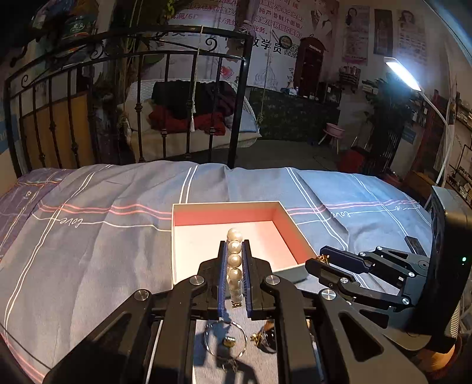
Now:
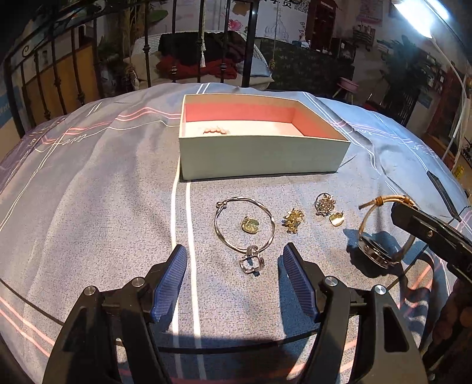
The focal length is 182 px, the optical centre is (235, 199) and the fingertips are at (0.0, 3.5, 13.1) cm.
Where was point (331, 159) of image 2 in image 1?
[300, 273]
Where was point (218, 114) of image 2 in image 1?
[205, 220]
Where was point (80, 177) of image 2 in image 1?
[88, 281]
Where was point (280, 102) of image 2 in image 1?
[262, 205]
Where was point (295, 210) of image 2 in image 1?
[262, 329]
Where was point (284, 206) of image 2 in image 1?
[255, 324]
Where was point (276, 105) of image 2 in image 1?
[258, 207]
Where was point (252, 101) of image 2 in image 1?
[237, 207]
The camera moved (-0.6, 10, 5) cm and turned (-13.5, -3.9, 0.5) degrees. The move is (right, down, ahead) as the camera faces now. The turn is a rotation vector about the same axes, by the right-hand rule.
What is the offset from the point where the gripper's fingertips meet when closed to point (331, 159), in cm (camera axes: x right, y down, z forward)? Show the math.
In image 1: (300, 273)
Lens distortion: too large to triangulate
Depth by eye ≈ 19.9 cm
Right of the camera ≈ 11.9 cm
Down from the camera ≈ -4.9 cm
Offset = (right, down, depth) - fingertips = (11.9, -4.9, 19.9) - (0.0, 3.5, 13.1) = (11.9, -8.4, 6.8) cm
If I closed now, would that point be between the fingertips? no
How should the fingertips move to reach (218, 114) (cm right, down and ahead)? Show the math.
In image 1: (205, 220)
Lens distortion: too large to triangulate
Depth by eye ≈ 27.5 cm
Right of the camera ≈ -2.8 cm
Down from the camera ≈ -13.8 cm
Offset = (right, down, depth) - fingertips = (-2.8, -13.8, 27.5) - (0.0, 3.5, 13.1) = (-2.8, -17.3, 14.4) cm
If I closed now, would that point be between the fingertips? no
